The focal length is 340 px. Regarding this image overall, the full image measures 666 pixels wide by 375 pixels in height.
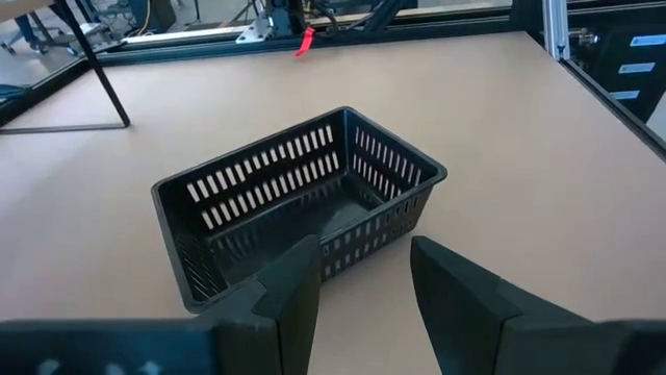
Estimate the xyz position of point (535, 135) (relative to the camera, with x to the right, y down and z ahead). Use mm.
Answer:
(186, -51, 312)

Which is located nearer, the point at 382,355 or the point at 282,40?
the point at 382,355

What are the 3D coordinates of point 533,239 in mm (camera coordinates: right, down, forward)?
(134, 33, 227)

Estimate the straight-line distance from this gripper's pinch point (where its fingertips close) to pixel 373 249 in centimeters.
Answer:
11.1

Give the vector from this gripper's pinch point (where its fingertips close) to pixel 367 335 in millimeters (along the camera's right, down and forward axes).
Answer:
(8, 64, 82)

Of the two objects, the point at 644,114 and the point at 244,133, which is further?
the point at 644,114

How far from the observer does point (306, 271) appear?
7.9cm

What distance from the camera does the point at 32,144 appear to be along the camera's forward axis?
1.342 feet

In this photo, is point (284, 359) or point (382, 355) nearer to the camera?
point (284, 359)

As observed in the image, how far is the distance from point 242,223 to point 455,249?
0.16 m

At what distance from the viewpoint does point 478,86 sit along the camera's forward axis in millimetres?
397

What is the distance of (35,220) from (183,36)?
0.47 meters

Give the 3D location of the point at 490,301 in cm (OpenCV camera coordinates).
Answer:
(2.9, 2.1, 6.4)

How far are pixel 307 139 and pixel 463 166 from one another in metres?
0.14

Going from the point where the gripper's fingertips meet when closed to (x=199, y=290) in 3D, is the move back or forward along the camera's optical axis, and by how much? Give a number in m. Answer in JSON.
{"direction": "forward", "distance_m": 0.057}

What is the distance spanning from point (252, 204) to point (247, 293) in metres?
0.20

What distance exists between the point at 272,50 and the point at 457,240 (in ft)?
1.53

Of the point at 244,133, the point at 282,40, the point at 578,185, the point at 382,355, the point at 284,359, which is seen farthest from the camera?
the point at 282,40

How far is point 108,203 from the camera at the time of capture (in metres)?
0.31

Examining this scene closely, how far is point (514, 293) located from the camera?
67 mm

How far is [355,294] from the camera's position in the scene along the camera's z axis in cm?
21.2

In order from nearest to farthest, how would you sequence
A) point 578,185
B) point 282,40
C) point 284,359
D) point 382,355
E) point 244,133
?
point 284,359 → point 382,355 → point 578,185 → point 244,133 → point 282,40

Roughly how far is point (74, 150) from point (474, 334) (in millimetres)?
466

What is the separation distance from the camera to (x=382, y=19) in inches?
21.13

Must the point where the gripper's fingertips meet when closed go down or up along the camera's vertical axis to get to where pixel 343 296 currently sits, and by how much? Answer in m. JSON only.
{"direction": "down", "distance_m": 0.047}

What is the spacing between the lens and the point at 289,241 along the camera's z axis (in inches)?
9.75

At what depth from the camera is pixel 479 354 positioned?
0.07 m
